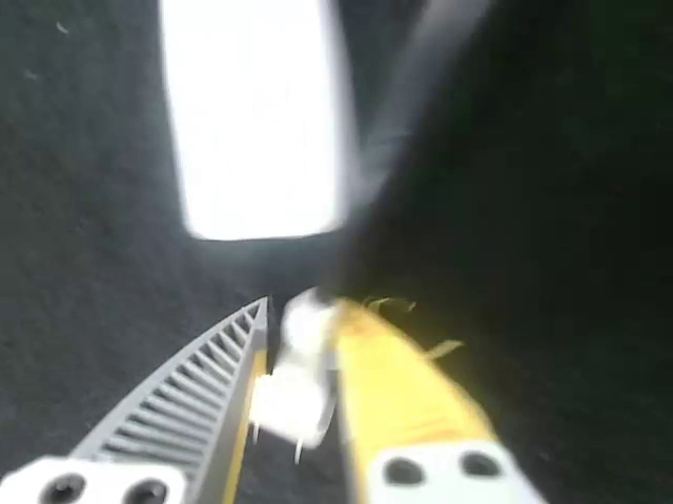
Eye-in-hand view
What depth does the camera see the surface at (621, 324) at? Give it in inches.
4.0 inches
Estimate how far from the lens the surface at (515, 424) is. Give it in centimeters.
11.4 centimeters
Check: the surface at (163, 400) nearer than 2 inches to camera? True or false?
false
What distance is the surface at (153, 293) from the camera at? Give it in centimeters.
12.6 centimeters
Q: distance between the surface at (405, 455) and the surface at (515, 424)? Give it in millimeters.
49 millimeters
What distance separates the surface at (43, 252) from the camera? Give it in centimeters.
13.0 centimeters
